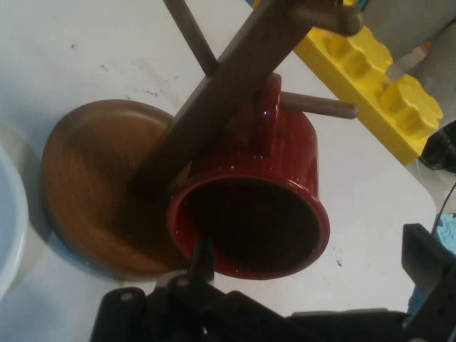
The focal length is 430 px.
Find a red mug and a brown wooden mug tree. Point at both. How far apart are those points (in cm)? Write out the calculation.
Red mug: at (263, 199), depth ~ 31.3 cm
Brown wooden mug tree: at (235, 79), depth ~ 22.2 cm
Offset across the image ~ 7.2 cm
Depth offset = 31.3 - 22.2 = 9.1 cm
Straight-line distance = sqrt(offset across the image**2 + depth offset**2) = sqrt(7.2**2 + 9.1**2) = 11.6 cm
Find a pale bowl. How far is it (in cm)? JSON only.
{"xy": [6, 220], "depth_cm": 22.1}
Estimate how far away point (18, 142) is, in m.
0.302
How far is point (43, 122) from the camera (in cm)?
32.0
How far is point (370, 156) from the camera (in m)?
0.547
